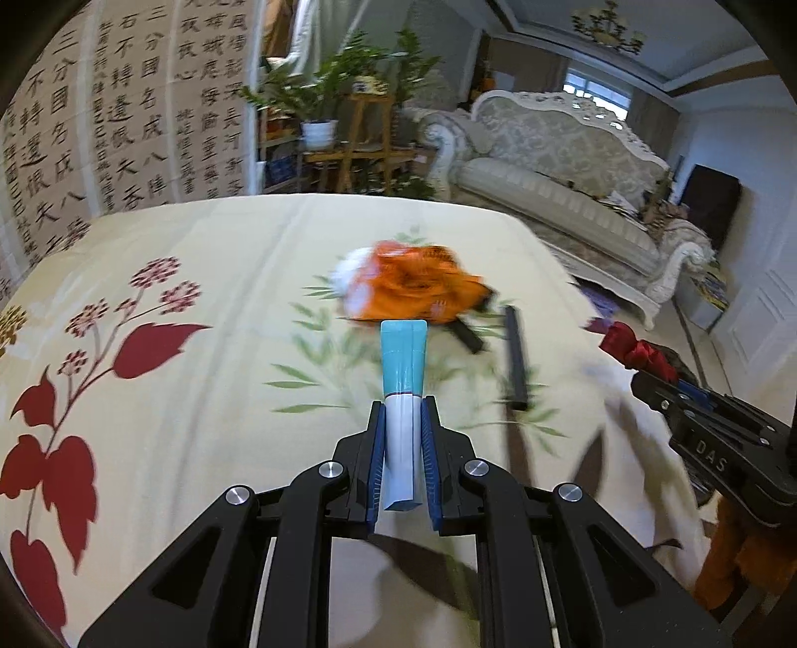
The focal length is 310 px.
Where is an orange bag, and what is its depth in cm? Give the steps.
Position in the image: (413, 282)
Opposite edges: (354, 279), (484, 286)
Apparent size = √((484 - 354)² + (286 - 279)²) = 130 px
Real size ≈ 8.9 cm
Distance from the camera = focal length × real size / apparent size = 310 × 8.9 / 130 = 21.2 cm
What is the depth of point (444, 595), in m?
0.099
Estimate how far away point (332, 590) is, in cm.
9.5
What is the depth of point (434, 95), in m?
2.750
